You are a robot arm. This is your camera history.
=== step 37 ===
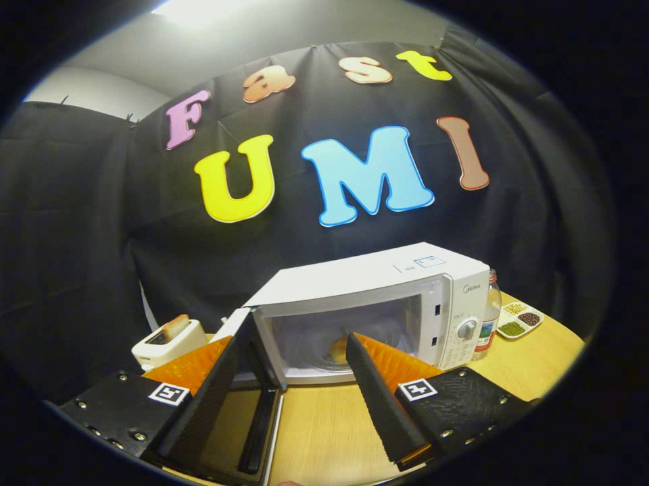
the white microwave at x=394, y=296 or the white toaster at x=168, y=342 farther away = white toaster
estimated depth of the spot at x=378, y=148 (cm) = 59.8
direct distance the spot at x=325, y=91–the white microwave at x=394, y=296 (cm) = 76.7
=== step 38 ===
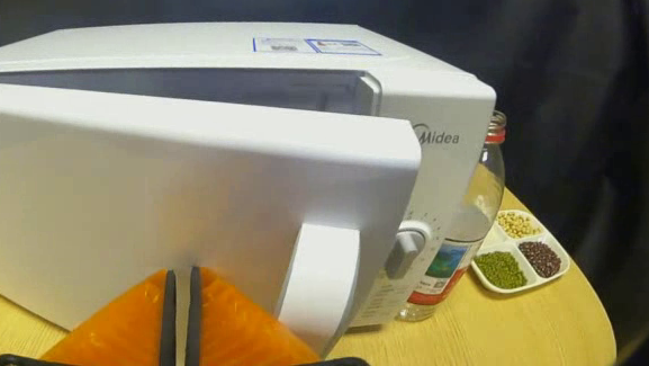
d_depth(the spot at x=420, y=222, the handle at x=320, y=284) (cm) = 10.5
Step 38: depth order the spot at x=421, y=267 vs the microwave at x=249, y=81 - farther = spot at x=421, y=267
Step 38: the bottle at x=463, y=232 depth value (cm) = 25.9
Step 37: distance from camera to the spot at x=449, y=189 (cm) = 58.4
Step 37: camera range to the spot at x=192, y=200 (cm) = 68.3
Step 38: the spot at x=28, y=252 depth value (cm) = 16.4
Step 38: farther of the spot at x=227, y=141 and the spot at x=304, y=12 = spot at x=304, y=12
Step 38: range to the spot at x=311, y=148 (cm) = 11.2
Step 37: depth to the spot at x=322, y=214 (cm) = 64.4
